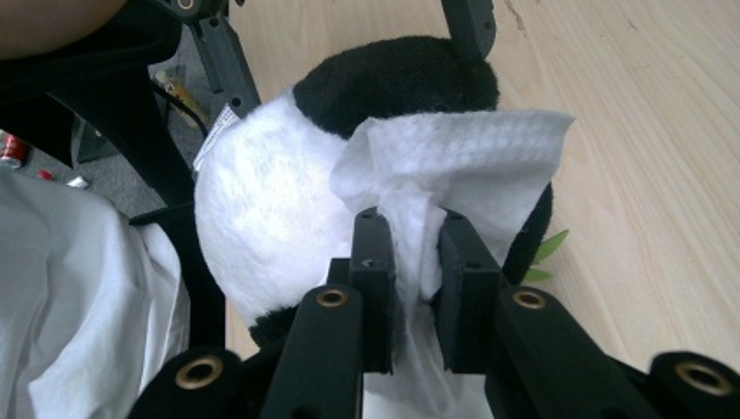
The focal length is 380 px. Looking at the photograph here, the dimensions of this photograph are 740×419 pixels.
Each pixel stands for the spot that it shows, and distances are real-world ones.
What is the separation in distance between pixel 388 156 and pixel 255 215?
5.4cm

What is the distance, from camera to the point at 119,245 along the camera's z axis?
13.16 inches

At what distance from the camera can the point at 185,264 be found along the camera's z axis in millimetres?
377

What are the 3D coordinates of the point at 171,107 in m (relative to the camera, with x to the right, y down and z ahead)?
(-0.666, -0.343, 1.273)

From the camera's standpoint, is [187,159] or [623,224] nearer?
[623,224]

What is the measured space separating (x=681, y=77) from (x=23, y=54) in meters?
0.525

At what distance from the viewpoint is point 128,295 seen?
30.3cm

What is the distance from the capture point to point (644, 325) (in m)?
0.208

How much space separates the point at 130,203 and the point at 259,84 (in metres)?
1.012

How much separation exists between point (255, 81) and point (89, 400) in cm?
27.3

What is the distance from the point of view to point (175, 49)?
350mm

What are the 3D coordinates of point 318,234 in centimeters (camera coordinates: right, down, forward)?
(-1.7, 0.9, 12.6)

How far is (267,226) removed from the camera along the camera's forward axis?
12.8 cm

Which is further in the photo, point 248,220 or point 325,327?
point 248,220

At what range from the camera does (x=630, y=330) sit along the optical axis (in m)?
0.208

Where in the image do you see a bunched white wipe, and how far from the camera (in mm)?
[454, 157], 96 mm

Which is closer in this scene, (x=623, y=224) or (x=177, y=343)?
(x=623, y=224)

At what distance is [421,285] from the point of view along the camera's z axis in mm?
89
